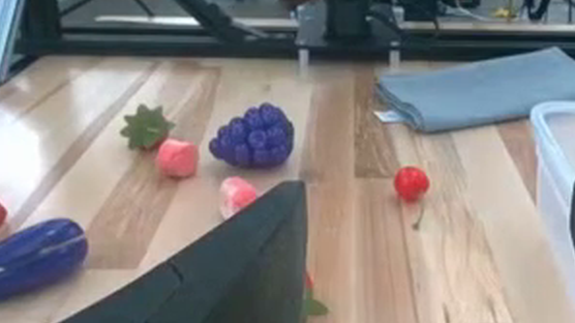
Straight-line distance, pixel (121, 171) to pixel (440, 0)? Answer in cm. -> 81.9 cm
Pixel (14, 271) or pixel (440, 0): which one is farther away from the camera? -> pixel (440, 0)
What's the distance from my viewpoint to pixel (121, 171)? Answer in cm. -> 52.1 cm
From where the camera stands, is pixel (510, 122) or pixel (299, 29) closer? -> pixel (510, 122)
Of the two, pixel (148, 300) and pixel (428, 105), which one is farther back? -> pixel (428, 105)
